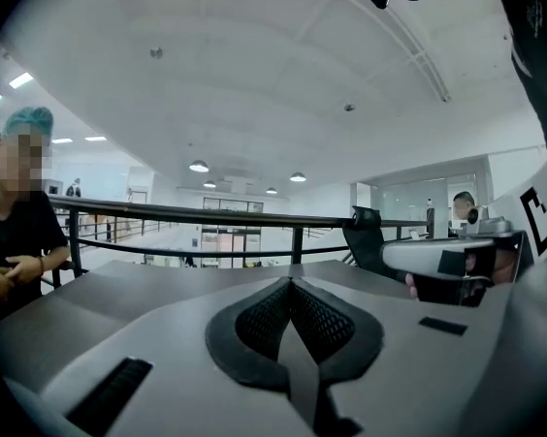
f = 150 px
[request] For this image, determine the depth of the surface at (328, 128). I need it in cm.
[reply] Depth: 357 centimetres.
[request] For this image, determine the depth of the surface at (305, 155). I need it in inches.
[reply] It's roughly 203 inches from the lens.
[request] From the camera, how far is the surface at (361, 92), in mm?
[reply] It's about 2133 millimetres away.
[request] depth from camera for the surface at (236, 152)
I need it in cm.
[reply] Maybe 513 centimetres.
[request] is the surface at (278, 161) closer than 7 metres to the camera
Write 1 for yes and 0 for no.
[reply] 1
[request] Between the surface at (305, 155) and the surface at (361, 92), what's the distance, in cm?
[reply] Roughly 310 centimetres.
